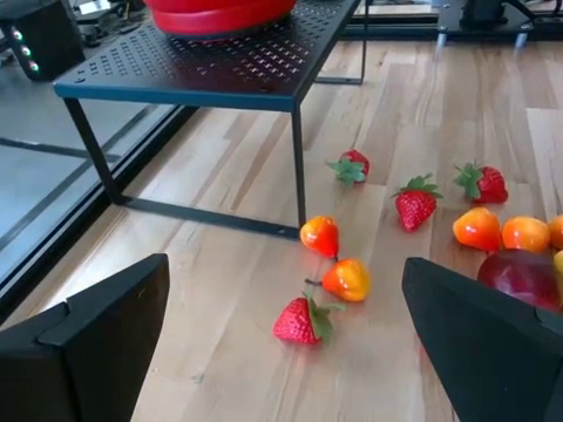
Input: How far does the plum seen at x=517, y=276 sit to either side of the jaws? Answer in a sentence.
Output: With respect to the gripper tips, the lateral displacement of the plum seen at x=517, y=276 is 16 centimetres right.
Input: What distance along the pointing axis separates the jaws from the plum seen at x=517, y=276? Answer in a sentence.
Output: Counting only the direction the gripper points, the plum seen at x=517, y=276 is ahead of the jaw tips by 12 centimetres.
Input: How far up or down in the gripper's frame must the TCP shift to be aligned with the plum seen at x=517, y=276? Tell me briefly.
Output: Move 6 centimetres down.
